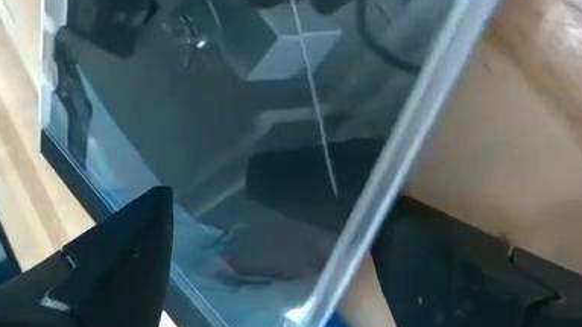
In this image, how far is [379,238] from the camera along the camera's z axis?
103 mm

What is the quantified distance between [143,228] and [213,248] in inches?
1.89

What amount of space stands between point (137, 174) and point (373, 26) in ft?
0.28

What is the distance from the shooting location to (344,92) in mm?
93

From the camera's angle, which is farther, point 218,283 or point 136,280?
point 218,283

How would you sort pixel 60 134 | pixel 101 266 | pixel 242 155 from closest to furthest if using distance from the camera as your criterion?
pixel 101 266
pixel 242 155
pixel 60 134

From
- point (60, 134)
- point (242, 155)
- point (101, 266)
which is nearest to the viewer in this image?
point (101, 266)

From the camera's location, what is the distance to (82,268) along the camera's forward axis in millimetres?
67

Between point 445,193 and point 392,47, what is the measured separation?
0.03m

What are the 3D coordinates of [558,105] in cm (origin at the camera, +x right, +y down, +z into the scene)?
(4.1, -0.9, 8.0)

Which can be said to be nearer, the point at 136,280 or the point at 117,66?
the point at 136,280

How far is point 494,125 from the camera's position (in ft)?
0.28

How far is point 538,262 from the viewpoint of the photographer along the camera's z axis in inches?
2.92

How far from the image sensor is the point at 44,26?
0.16 meters

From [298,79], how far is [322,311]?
0.168ft

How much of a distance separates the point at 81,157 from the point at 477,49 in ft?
0.43

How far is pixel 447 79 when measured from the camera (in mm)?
83

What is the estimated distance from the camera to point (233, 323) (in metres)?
0.13

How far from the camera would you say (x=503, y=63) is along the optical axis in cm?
8.1

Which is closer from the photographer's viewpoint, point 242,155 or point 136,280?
point 136,280

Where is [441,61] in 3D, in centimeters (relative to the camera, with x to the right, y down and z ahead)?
(2.4, -1.7, 8.2)

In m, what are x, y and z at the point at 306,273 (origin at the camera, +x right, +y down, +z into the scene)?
(0.003, 0.024, 0.111)

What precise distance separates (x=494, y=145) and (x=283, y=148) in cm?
4.0
